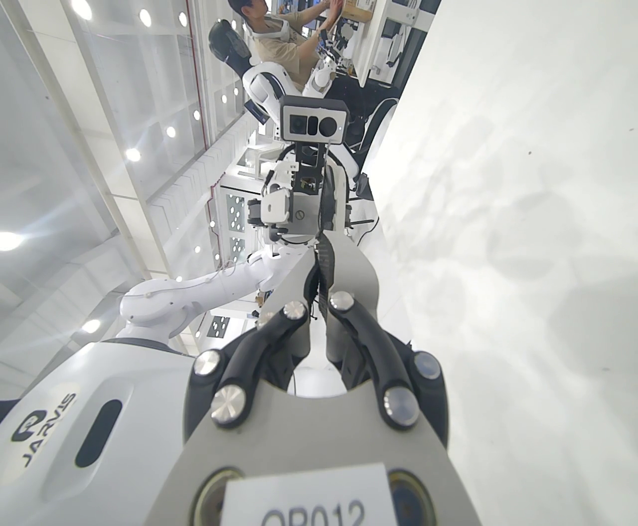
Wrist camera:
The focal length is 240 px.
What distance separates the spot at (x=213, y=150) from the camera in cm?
approx. 516.6 centimetres
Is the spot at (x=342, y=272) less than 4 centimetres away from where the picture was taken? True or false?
false
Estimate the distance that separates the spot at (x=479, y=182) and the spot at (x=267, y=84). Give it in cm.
approx. 154.7 centimetres
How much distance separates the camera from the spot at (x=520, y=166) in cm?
approx. 17.2 centimetres
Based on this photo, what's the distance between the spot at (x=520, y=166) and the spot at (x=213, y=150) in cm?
approx. 611.6 centimetres
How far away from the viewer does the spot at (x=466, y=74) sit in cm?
approx. 25.3 centimetres
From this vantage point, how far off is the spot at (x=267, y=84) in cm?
approx. 134.4 centimetres
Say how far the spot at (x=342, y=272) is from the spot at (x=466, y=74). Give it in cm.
approx. 30.1 centimetres
